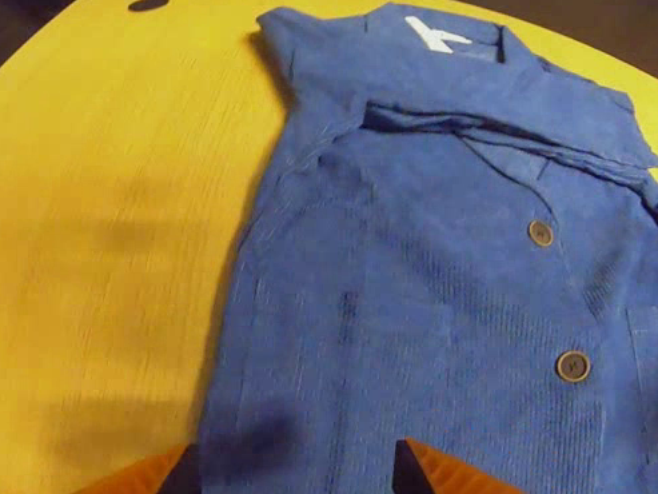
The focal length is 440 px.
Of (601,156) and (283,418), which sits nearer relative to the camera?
(283,418)

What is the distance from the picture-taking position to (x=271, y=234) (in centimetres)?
24.6

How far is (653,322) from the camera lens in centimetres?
25.5

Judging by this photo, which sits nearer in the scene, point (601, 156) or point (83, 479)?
point (83, 479)

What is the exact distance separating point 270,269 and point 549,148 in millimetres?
270

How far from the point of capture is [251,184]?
0.960 feet

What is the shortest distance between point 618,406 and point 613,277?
4.33 inches

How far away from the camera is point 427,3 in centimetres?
52.7

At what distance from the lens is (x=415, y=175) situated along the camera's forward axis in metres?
0.289

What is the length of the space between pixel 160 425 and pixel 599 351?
26.6 cm

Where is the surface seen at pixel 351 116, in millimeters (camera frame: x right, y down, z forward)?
(18, -111, 305)

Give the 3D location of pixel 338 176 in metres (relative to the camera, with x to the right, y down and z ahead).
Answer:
(0.007, -0.053, 0.278)

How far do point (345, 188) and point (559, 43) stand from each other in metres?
0.566

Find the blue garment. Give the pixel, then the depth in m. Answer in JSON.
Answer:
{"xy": [467, 309], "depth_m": 0.230}

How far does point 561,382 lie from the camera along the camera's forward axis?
0.682 feet

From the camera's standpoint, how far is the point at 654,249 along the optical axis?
11.54 inches

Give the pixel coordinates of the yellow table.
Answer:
(43, 254)

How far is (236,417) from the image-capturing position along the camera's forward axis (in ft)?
0.602
